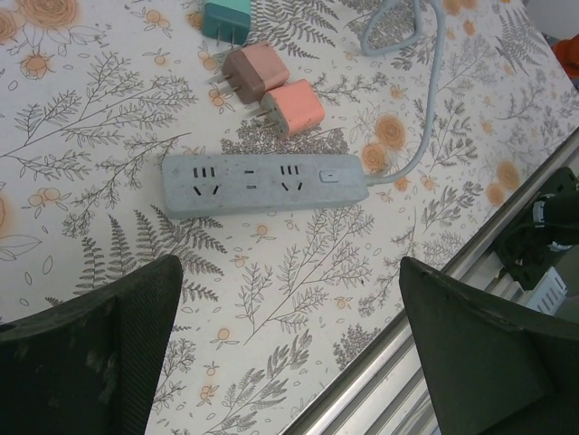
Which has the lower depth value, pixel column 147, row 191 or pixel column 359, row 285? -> pixel column 147, row 191
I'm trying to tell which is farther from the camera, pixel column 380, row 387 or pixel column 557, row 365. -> pixel column 380, row 387
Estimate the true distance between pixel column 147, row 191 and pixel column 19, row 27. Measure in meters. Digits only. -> 0.154
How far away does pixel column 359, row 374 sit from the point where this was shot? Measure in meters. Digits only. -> 0.309
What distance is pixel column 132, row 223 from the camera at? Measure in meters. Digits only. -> 0.266
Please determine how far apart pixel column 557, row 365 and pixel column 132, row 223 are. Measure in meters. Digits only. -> 0.263
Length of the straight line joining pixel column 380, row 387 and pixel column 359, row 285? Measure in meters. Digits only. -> 0.091
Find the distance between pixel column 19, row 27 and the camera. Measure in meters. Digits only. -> 0.265
